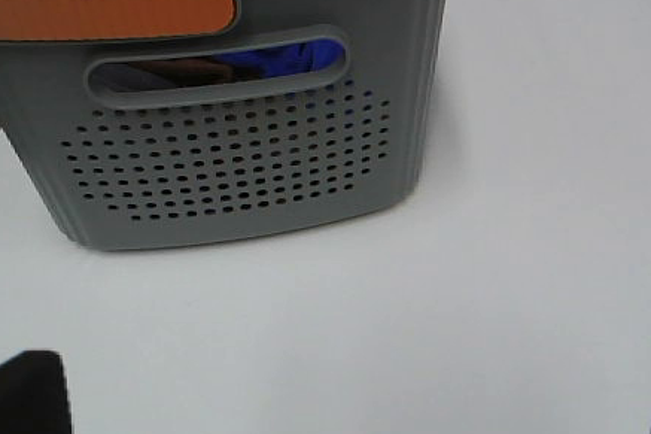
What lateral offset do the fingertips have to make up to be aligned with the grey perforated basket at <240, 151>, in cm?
Left by 6.2 centimetres

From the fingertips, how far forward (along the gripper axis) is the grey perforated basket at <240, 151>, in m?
0.276 metres

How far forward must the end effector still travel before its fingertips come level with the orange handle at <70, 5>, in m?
0.210 metres

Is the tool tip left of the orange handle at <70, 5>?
No

